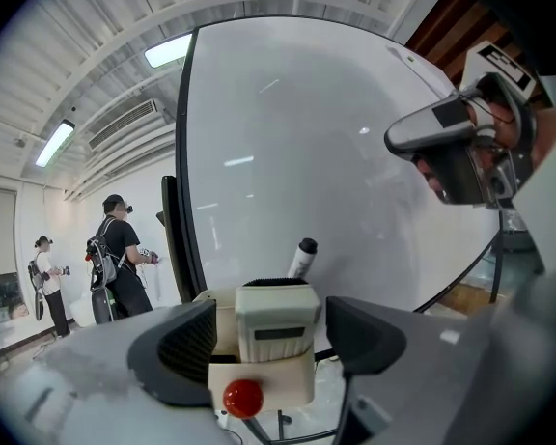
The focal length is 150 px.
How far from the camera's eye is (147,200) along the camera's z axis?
1.767 metres

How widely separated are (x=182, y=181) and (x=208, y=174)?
38 mm

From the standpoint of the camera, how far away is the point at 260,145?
0.192 metres

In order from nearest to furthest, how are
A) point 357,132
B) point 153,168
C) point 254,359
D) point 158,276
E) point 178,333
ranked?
point 178,333 → point 254,359 → point 357,132 → point 158,276 → point 153,168

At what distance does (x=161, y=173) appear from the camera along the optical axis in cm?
181.4

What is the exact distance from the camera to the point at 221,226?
0.182 meters

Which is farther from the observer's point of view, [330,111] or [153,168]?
[153,168]

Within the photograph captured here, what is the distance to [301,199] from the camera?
0.636 feet

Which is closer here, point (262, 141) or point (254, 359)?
point (254, 359)

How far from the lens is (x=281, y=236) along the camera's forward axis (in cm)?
18.9

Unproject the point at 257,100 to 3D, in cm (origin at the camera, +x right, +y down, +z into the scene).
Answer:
(-3.1, -19.8, 19.5)

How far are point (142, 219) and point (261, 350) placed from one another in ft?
8.741

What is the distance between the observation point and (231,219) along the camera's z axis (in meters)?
0.184

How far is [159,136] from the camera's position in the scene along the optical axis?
144.7cm

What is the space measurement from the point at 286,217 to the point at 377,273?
0.560ft

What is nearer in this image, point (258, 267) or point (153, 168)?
point (258, 267)

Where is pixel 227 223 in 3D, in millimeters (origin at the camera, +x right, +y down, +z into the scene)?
(-66, 1, 183)

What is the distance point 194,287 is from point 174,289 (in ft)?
6.245

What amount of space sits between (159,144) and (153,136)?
5.77 inches

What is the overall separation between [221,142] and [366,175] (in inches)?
8.79

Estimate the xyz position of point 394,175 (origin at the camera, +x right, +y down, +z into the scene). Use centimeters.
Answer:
(20.0, -8.1, 20.9)

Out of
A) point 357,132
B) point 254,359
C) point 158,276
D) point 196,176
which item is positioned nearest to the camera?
point 254,359

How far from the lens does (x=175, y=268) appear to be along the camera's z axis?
16.1 centimetres
